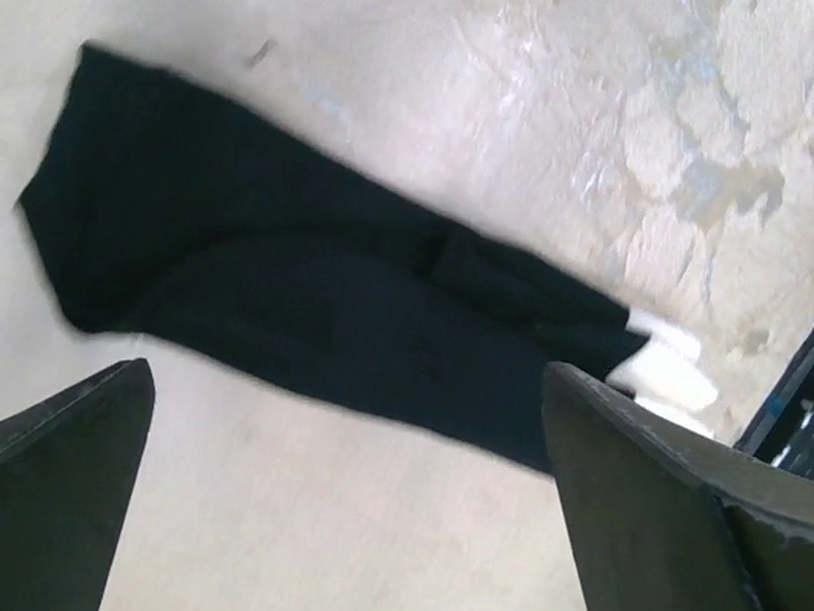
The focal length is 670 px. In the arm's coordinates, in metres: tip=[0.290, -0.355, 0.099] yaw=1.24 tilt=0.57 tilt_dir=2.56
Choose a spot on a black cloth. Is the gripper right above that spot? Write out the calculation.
Black cloth: at (226, 245)
Going straight down, the gripper lands at: (320, 277)
Error right in the picture ~ -0.030 m
Error up in the picture ~ 0.011 m
Picture right, in the arm's axes = (cos(yaw), sin(yaw)) = (cos(1.24), sin(1.24)) = (0.325, 0.946)
Picture up, in the arm's axes = (-sin(yaw), cos(yaw)) = (-0.946, 0.325)
Move = error right * picture right + error up * picture up = -0.030 * (0.325, 0.946) + 0.011 * (-0.946, 0.325) = (-0.020, -0.025) m
Goal = tip + move = (0.290, -0.355) + (-0.020, -0.025) = (0.270, -0.380) m
Length of the move = sqrt((-0.020)**2 + (-0.025)**2) = 0.032 m
Lined up (within 0.02 m)? 0.032 >= 0.02, so no
